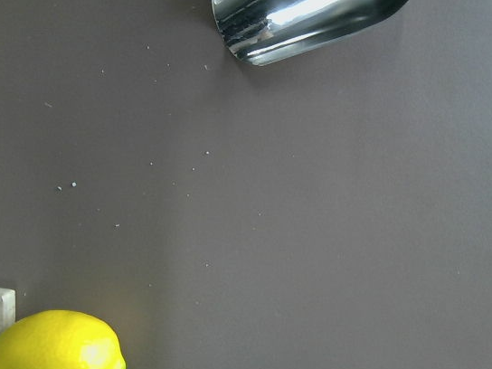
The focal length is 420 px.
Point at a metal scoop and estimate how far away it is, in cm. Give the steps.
Position in the image: (276, 15)
Edge pixels: (215, 17), (387, 17)
Apparent span = 387 - 215 = 172 px
True span ≈ 12.0 cm
Depth = focal length × true span / apparent span = 420 × 12.0 / 172 = 29.3 cm
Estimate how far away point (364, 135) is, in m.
0.323
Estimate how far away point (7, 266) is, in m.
0.322
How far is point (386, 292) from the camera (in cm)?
33.8
